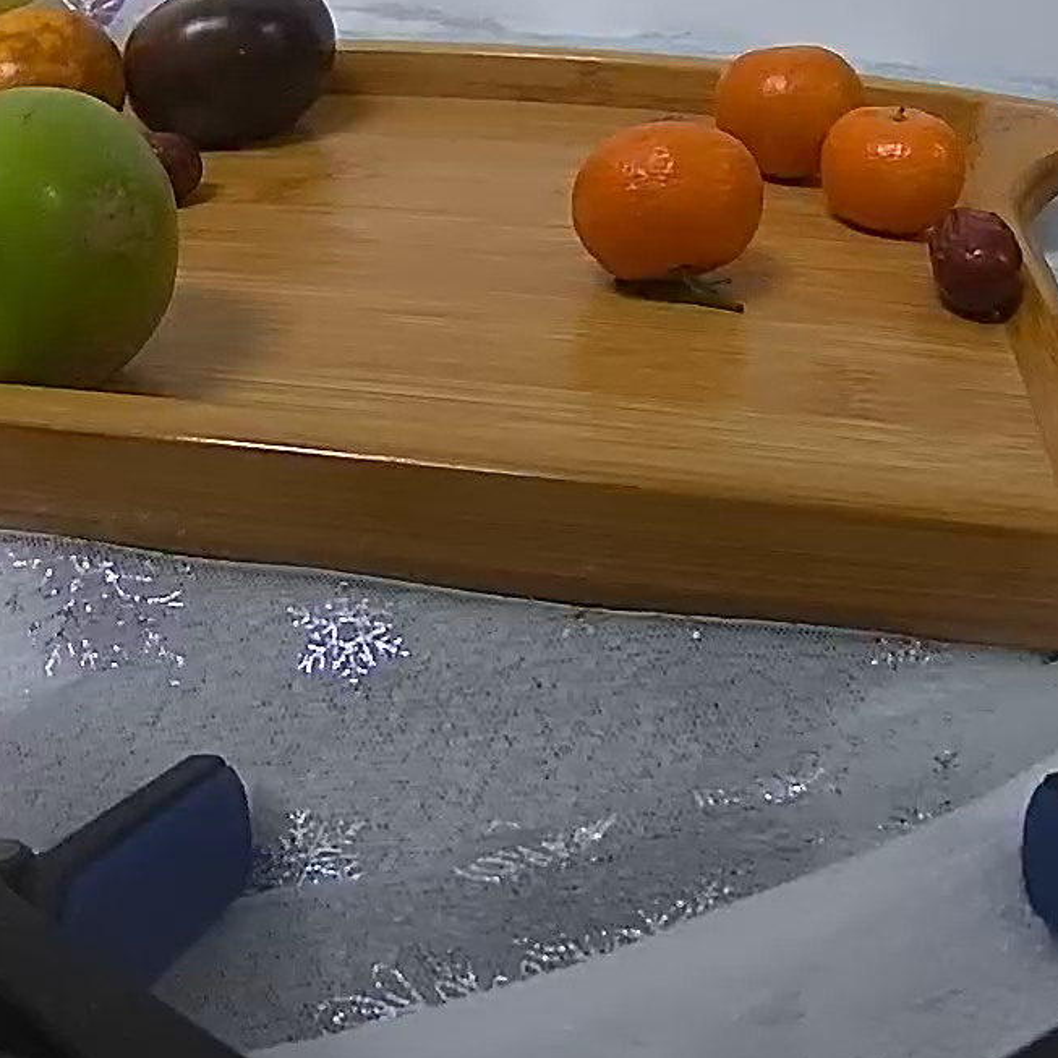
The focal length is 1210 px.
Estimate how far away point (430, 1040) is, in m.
0.127
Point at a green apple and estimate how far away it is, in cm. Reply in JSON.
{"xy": [15, 237], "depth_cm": 17.6}
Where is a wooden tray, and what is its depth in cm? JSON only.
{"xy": [394, 368], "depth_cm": 22.8}
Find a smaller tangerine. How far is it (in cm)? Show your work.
Pixel: (663, 201)
Opposite edges: (572, 211), (762, 187)
Size in the image = sqrt((762 - 572)^2 + (211 - 187)^2) = 192 px
Physical size ≈ 4.0 cm
Depth = focal length * physical size / size in the image = 1210 * 4.0 / 192 = 25.2 cm
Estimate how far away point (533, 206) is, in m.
0.303
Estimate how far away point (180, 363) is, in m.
0.224
